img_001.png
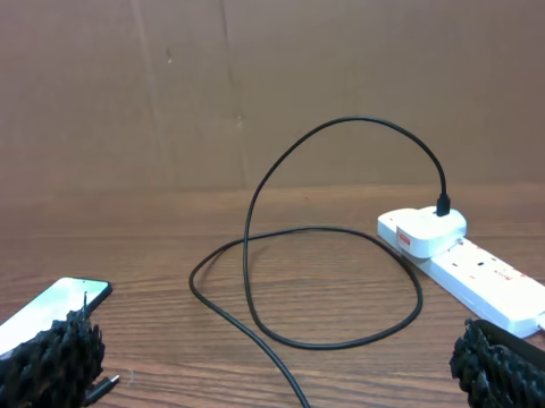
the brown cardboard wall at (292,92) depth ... 582 mm
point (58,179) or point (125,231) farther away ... point (58,179)
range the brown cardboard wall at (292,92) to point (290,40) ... 76 mm
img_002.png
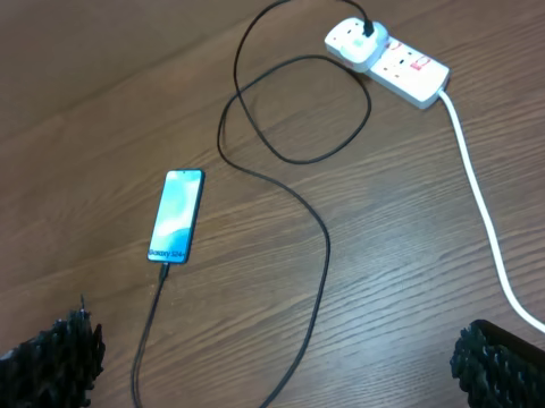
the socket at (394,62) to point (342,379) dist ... 439 mm
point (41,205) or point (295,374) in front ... point (295,374)
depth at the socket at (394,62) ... 530 mm
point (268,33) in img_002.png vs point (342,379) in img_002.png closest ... point (342,379) in img_002.png
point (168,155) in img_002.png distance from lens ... 674 mm
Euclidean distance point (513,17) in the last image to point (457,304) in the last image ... 418 mm
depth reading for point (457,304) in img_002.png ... 424 mm
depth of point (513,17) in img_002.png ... 511 mm
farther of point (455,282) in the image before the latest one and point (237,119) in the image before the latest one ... point (237,119) in the image before the latest one
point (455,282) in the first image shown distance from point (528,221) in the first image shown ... 200 mm
